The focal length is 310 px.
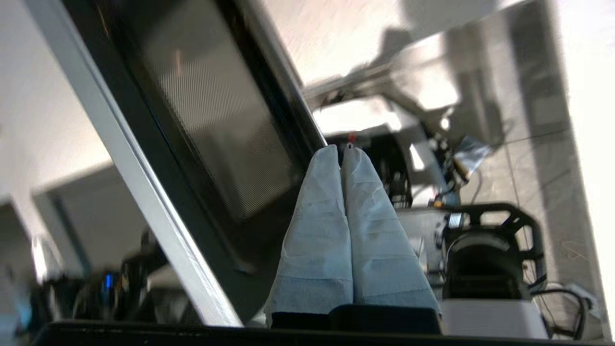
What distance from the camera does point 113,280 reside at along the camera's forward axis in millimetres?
580

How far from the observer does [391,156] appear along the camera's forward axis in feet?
3.151

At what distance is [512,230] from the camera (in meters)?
0.401

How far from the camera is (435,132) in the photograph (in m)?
0.958

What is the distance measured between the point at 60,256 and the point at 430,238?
0.826m

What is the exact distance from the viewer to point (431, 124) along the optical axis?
961mm

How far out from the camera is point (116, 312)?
0.571 meters

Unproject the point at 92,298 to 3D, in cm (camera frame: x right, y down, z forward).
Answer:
(-38.6, 22.1, 54.9)

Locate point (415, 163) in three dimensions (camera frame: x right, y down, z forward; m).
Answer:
(0.324, -0.035, 0.930)

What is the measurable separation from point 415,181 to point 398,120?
19.4 centimetres

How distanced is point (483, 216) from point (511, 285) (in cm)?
11.2

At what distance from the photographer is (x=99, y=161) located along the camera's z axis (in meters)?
0.669

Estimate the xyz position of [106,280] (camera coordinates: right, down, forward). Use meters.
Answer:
(-0.375, 0.196, 0.571)

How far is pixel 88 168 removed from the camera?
68.8cm

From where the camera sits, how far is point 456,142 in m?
1.067

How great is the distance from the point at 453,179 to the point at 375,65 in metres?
0.702

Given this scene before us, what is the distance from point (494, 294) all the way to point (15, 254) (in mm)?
891
